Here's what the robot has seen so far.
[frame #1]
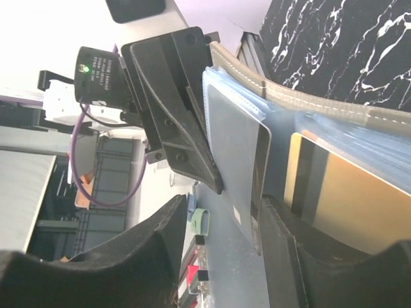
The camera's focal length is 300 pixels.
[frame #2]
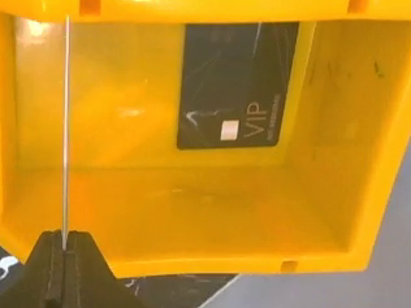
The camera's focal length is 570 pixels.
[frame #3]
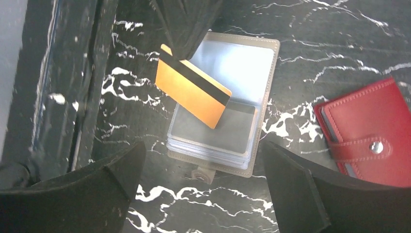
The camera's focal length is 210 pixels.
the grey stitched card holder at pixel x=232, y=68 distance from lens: 23 centimetres
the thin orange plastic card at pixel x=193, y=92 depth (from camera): 21 centimetres
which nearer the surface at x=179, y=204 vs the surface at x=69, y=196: The surface at x=69, y=196
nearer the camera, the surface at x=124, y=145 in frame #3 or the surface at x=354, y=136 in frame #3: The surface at x=354, y=136 in frame #3
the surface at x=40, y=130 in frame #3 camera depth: 31 centimetres
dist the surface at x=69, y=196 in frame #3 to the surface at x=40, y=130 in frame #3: 32 centimetres
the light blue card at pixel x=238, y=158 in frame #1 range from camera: 15 centimetres
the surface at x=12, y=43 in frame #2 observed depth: 25 centimetres
